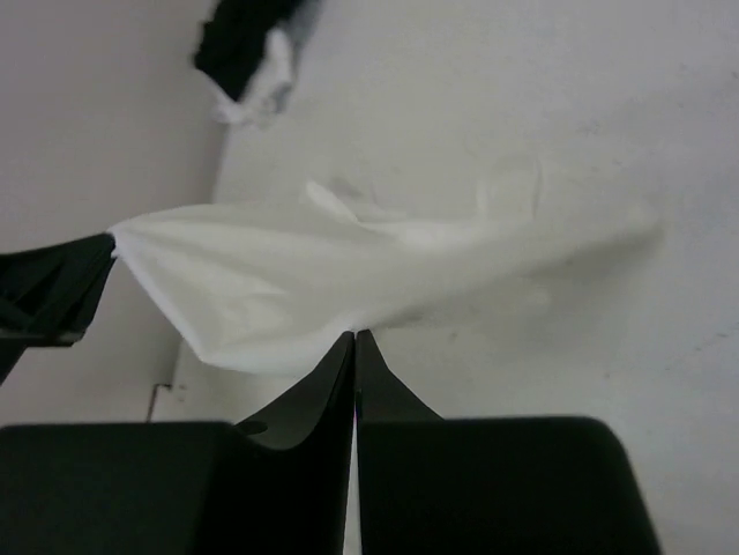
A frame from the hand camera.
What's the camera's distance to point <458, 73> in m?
approximately 0.376 metres
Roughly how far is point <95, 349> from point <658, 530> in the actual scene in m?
approximately 0.762 metres
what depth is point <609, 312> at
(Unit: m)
approximately 0.252 metres
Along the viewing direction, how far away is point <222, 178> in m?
approximately 0.732 metres
